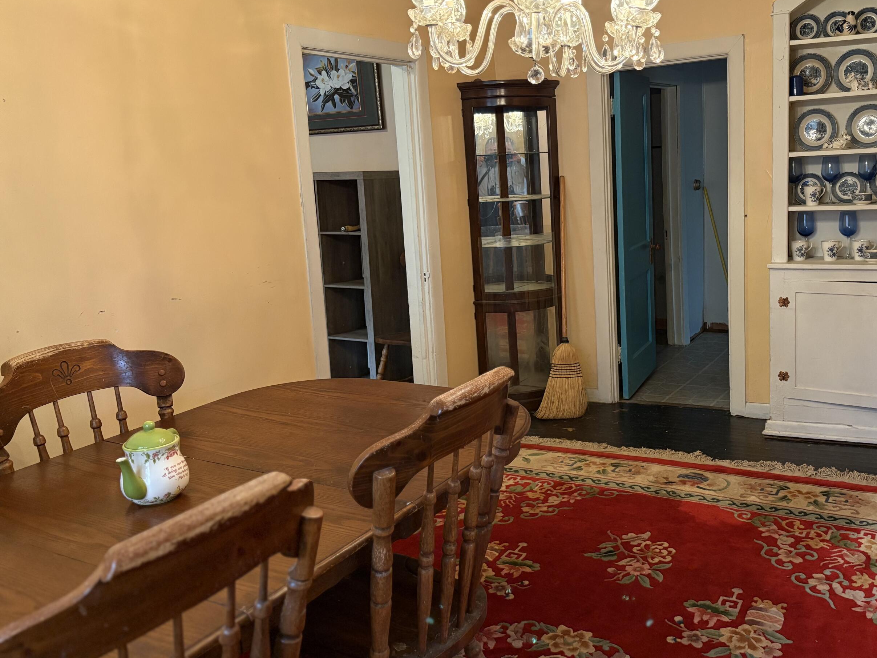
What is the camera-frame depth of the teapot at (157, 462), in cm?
184.9
